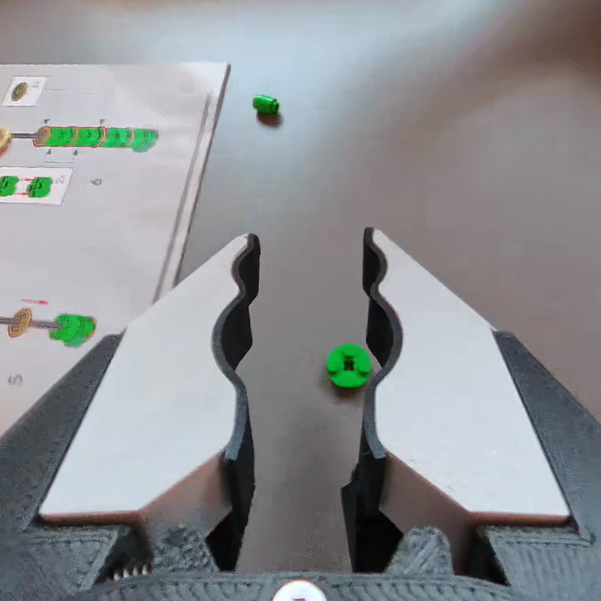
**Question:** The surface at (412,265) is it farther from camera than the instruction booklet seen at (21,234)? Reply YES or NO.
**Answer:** NO

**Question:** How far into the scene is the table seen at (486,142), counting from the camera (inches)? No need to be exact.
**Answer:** about 8in

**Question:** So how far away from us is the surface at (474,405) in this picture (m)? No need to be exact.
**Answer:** about 0.08m

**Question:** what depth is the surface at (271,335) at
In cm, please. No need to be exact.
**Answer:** about 19cm

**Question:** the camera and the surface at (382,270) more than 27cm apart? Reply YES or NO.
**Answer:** NO

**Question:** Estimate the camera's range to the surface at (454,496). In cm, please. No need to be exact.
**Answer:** about 7cm

